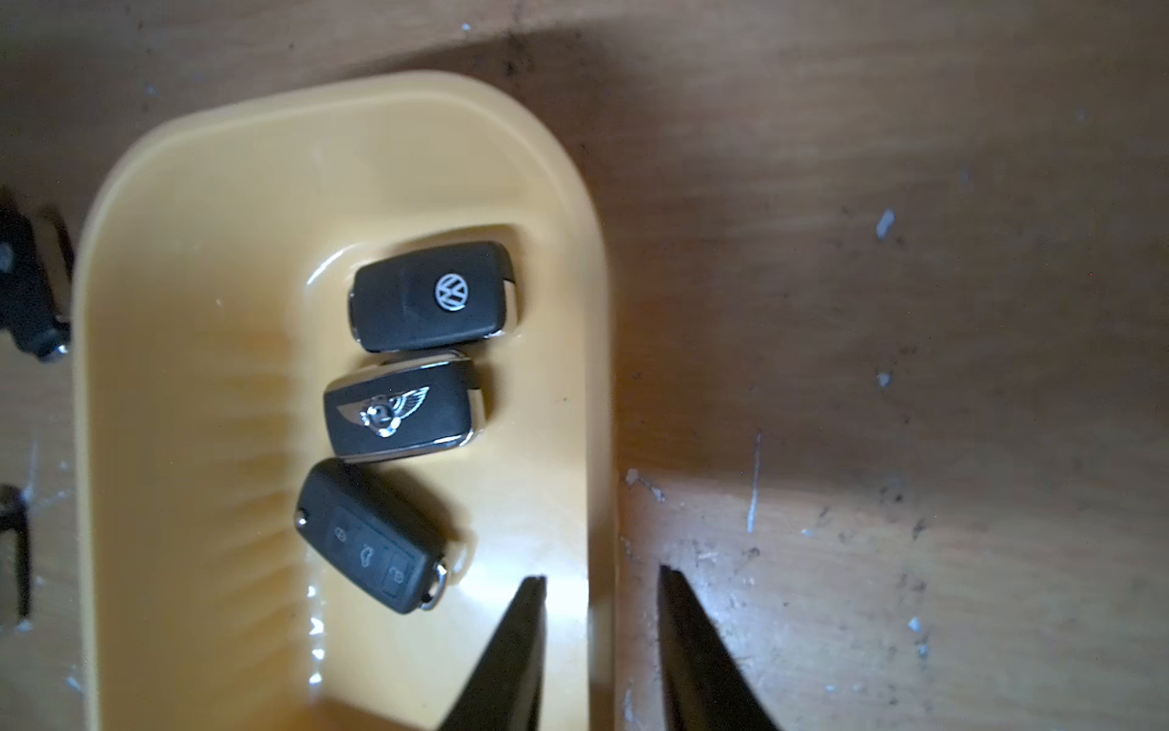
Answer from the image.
What's the overall length of the car key located at (359, 524) (cm)?
=> 6.4 cm
Find the distance between the car key located at (359, 524) and the camera. In cm, please.
=> 14.6 cm
